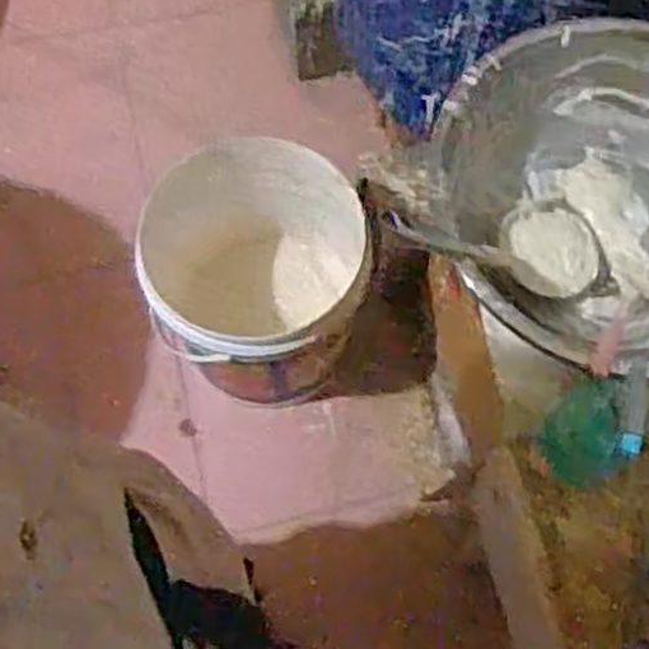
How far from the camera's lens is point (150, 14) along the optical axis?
1.886 m

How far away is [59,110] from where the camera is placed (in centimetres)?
195.9

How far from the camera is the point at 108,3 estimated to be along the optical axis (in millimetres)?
1901

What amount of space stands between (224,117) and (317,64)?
0.831 ft

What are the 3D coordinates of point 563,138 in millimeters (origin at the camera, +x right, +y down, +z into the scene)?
(280, -219, 1075)

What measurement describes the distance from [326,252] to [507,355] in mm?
563

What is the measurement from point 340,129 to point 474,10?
26.53 inches

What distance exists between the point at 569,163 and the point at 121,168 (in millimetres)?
1156

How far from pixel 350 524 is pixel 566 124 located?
72.8 cm

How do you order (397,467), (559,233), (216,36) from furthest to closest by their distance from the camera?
(216,36) > (397,467) > (559,233)

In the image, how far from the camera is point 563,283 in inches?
37.52

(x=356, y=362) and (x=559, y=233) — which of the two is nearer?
(x=559, y=233)

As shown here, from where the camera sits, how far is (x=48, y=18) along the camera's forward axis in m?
1.912

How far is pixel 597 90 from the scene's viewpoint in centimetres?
103.4

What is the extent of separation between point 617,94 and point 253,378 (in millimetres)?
757

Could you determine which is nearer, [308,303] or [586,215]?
[586,215]

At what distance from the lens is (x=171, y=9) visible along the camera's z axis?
6.127ft

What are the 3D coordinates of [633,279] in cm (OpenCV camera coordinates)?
(33.3, -4.9, 98.4)

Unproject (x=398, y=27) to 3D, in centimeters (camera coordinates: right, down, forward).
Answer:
(10.1, -40.5, 126.2)

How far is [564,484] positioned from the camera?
88.7 centimetres

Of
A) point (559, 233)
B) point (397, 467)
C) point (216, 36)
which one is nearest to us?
point (559, 233)

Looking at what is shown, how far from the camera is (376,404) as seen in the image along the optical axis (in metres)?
1.515

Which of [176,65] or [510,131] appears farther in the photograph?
[176,65]
